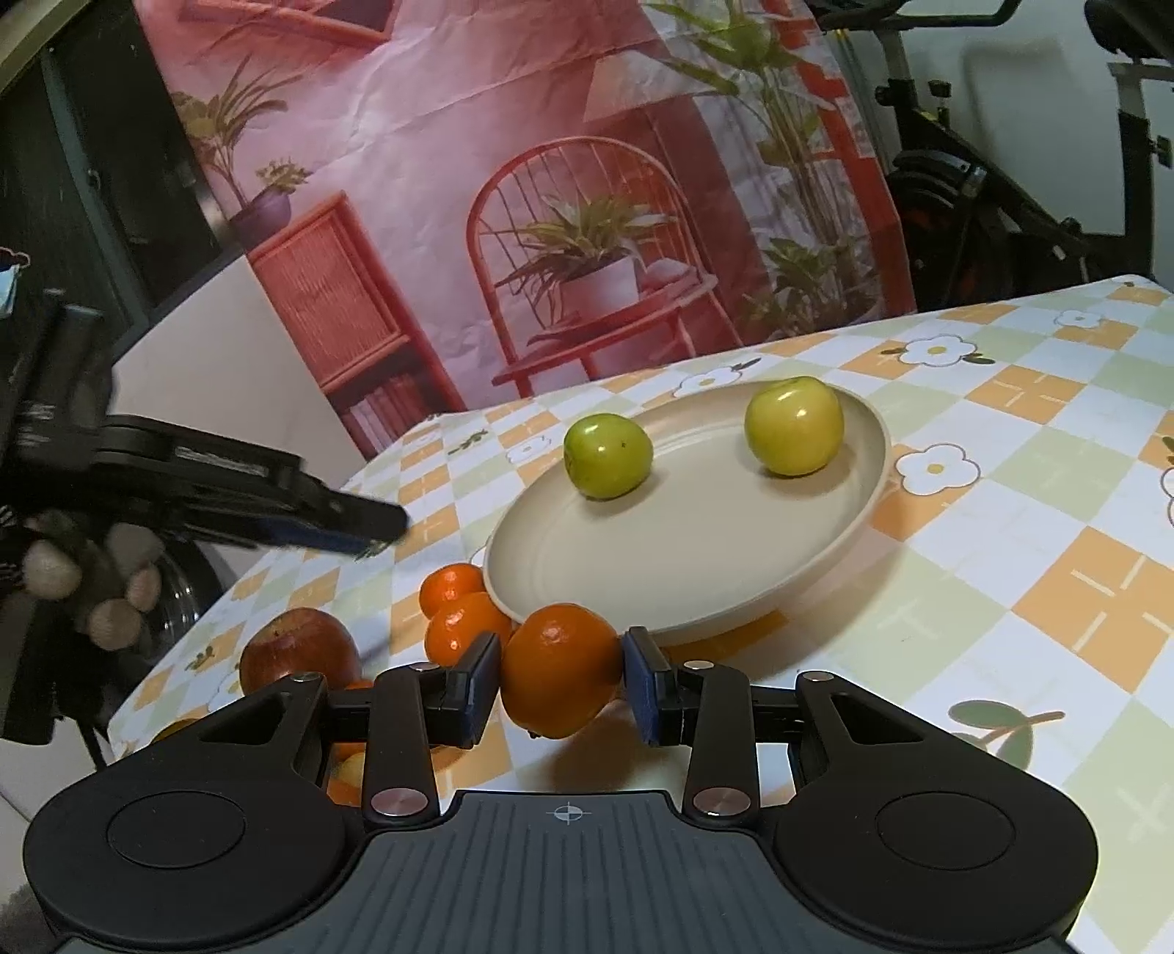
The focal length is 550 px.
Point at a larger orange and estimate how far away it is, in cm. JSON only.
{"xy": [450, 581], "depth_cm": 25.6}
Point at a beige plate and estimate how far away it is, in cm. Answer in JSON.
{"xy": [711, 541], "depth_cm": 23.4}
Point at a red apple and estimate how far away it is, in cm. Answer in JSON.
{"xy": [299, 641], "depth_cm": 22.2}
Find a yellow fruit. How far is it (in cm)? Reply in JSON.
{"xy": [792, 422], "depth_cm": 22.0}
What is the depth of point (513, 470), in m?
0.426
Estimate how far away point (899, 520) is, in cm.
18.9
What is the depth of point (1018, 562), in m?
0.140
